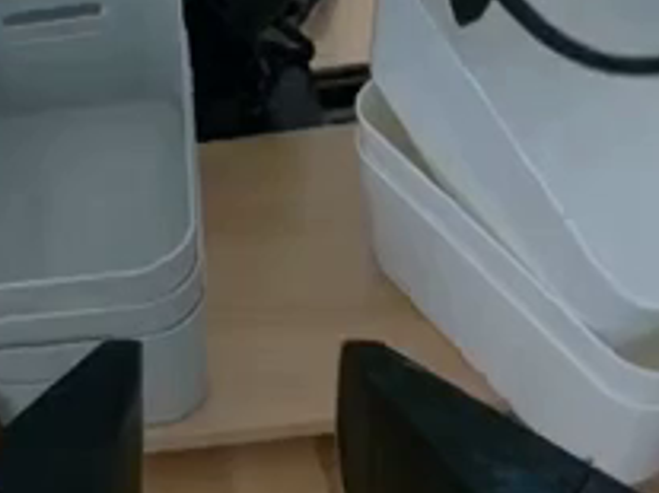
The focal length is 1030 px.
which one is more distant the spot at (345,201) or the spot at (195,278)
The spot at (345,201), by depth.
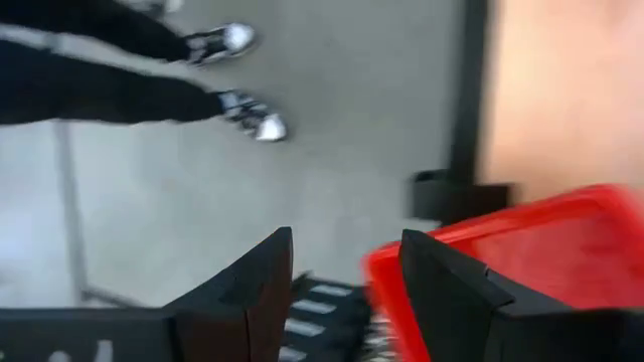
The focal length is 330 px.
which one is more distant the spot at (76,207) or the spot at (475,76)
The spot at (76,207), by depth.
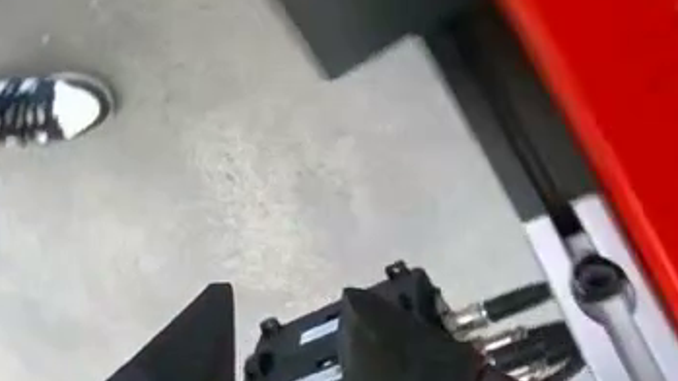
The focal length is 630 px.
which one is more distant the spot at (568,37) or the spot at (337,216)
The spot at (337,216), by depth.
